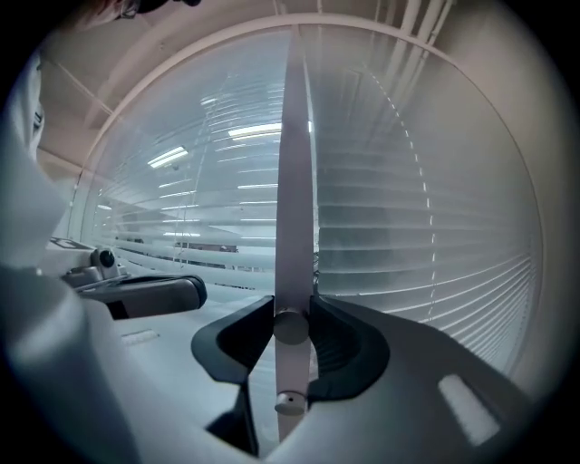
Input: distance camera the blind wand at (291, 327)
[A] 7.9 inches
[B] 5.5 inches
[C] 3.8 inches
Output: [C] 3.8 inches
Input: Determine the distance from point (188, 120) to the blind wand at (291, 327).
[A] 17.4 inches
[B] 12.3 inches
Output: [A] 17.4 inches
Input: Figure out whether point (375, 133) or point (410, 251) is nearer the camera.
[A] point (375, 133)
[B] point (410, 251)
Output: [B] point (410, 251)
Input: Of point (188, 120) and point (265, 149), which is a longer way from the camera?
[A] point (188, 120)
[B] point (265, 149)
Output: [A] point (188, 120)
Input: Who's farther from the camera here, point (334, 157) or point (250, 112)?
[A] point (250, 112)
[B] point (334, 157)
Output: [A] point (250, 112)
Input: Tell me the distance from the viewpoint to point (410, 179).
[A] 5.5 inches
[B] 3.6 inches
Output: [A] 5.5 inches
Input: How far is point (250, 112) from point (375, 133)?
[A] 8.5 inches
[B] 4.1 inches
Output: [A] 8.5 inches
